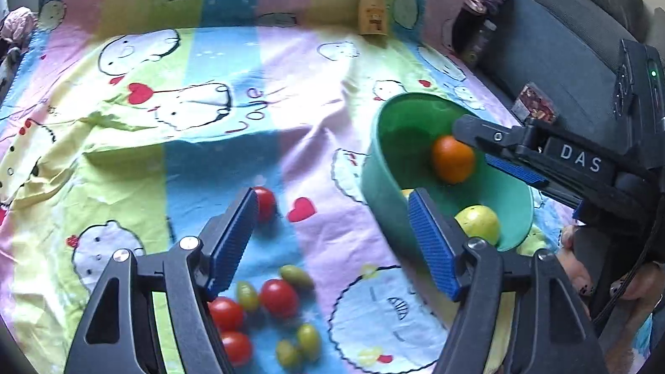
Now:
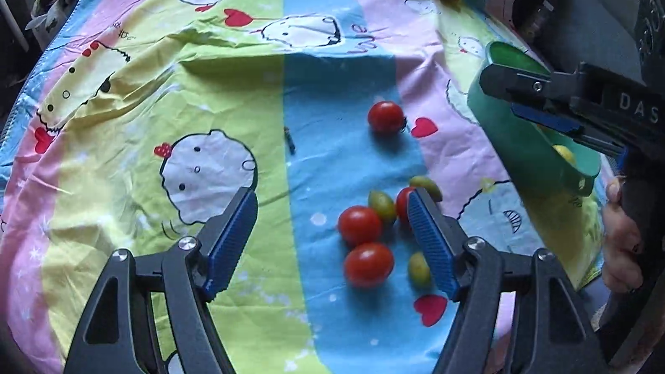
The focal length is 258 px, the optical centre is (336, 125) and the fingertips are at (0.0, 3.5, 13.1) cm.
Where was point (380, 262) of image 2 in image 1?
[234, 350]
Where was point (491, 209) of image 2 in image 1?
[374, 296]
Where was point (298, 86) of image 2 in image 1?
[181, 173]
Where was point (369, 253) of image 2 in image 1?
[229, 340]
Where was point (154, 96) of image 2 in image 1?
[68, 185]
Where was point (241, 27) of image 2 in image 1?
[141, 104]
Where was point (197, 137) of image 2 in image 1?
[97, 228]
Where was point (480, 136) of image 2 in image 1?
[364, 216]
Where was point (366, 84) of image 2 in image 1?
[251, 160]
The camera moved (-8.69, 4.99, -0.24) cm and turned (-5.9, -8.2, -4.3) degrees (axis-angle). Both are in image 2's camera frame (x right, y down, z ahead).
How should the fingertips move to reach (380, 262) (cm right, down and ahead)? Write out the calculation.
Same point in image 1: (234, 350)
Lens distortion: too large to triangulate
Estimated depth ~ 13.6 cm
Right of the camera ~ 2.6 cm
Down from the camera ~ 8.1 cm
From the fingertips = (right, down, depth) - fingertips = (2.6, 8.1, 13.6) - (0.0, 3.5, 13.1) = (2.6, 4.6, 0.5) cm
Would closing now pinch that exact spot? no
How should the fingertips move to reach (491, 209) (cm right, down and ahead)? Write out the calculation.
Same point in image 1: (374, 296)
Lens distortion: too large to triangulate
Estimated depth ~ 18.3 cm
Right of the camera ~ 13.3 cm
Down from the camera ~ 7.2 cm
From the fingertips = (right, down, depth) - fingertips = (13.3, 7.2, 18.3) - (0.0, 3.5, 13.1) = (13.3, 3.7, 5.2) cm
Would closing now pinch that exact spot? no
